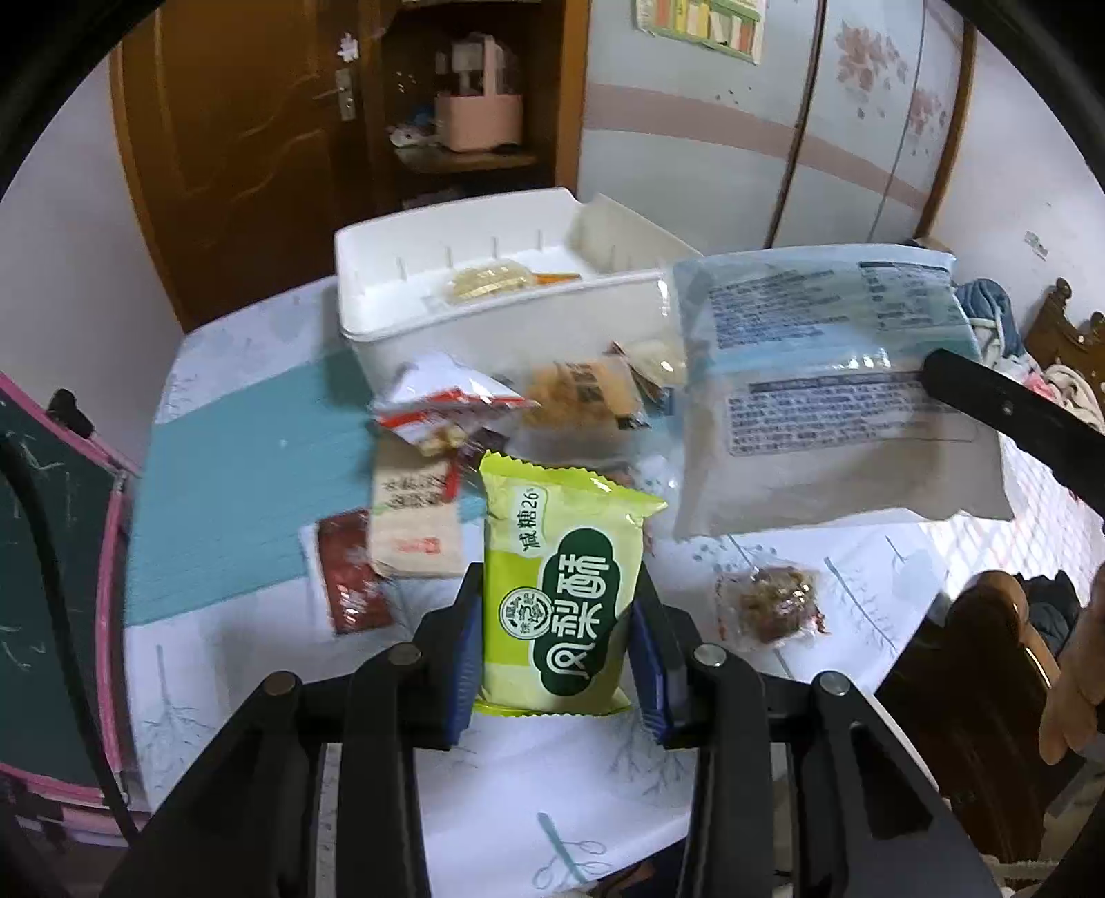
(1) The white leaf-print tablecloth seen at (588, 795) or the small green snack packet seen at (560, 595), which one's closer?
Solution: The small green snack packet is the nearer one.
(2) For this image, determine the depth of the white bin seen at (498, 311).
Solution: I'd say 28.2 centimeters.
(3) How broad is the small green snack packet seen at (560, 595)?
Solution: roughly 3.7 centimeters
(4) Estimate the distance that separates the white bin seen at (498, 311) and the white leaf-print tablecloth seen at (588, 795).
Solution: About 30.4 centimeters, straight-line.
